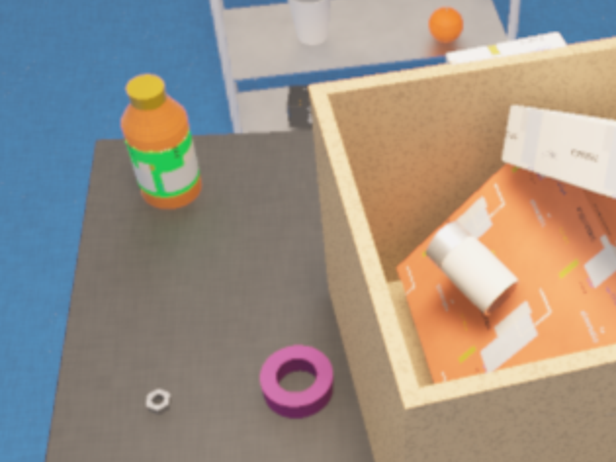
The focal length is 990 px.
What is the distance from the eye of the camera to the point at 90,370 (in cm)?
81.0

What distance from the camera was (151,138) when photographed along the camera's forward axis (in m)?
0.858

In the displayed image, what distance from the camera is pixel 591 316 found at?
62.3cm

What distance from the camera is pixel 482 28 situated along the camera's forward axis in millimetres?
2077

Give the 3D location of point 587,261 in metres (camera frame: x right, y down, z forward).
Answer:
(0.186, 0.020, 0.640)

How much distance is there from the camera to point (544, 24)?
244.6 centimetres

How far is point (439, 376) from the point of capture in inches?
28.37

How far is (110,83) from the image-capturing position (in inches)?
94.11

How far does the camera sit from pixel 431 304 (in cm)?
75.1

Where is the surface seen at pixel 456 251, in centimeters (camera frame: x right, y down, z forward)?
(10.3, 1.4, 67.4)

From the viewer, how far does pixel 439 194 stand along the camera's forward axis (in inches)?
30.35
